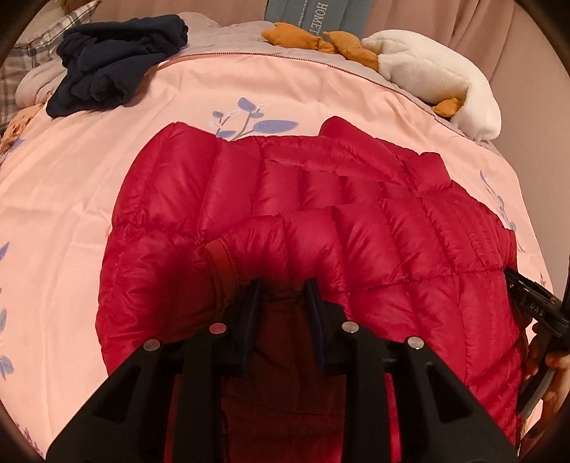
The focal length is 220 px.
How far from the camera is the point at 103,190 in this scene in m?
0.15

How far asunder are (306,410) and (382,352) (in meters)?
0.05

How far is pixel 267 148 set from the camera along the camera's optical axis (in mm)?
170

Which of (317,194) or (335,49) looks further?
(335,49)

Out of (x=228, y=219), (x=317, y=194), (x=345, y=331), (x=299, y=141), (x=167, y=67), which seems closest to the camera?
(x=345, y=331)

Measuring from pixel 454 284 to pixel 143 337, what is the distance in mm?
188

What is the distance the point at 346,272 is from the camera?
0.11 metres

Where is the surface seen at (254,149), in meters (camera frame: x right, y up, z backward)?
(-0.022, 0.067, -0.168)

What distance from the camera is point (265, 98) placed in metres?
0.32

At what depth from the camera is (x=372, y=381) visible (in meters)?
0.05

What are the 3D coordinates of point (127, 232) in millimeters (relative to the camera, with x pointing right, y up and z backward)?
(-89, 0, -103)

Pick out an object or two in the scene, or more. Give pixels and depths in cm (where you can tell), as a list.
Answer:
- plaid pillow [14, 71]
- dark red edge band [221, 259]
- crumpled navy garment [118, 60]
- pink bedspread [89, 171]
- red quilted puffer jacket [320, 199]: 14.4 cm
- grey-blue box [314, 14]

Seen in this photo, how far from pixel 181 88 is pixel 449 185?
1.447 feet

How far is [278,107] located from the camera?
1.005 ft

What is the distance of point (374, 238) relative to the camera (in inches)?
4.81

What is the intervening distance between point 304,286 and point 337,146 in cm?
14.1

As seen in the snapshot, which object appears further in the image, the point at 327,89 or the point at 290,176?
the point at 327,89

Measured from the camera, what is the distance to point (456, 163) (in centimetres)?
35.4
